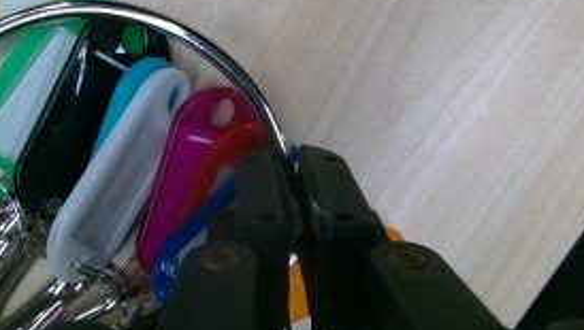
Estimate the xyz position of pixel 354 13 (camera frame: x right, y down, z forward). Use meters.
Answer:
(0.015, -0.036, 0.113)

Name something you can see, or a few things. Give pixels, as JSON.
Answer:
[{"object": "orange tag", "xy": [299, 294]}, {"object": "metal key ring", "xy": [94, 9]}]

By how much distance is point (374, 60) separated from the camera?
117 mm

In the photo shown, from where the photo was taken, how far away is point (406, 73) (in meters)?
0.12

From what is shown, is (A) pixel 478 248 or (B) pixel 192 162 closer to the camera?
(B) pixel 192 162

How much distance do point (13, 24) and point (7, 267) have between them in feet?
0.18

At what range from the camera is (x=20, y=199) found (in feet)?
0.29

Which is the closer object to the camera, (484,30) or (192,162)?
(192,162)

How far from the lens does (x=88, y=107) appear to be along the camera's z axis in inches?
3.56

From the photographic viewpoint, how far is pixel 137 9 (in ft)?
0.30

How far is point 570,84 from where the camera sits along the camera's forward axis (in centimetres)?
13.3

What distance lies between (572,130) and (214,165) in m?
0.10

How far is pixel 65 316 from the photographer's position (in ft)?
0.30

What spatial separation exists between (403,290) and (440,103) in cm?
7.1

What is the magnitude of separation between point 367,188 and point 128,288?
0.07 meters

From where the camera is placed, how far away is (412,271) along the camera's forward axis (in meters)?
0.07

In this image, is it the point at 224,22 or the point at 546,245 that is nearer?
the point at 224,22

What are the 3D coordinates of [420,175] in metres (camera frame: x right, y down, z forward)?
(0.034, 0.003, 0.128)
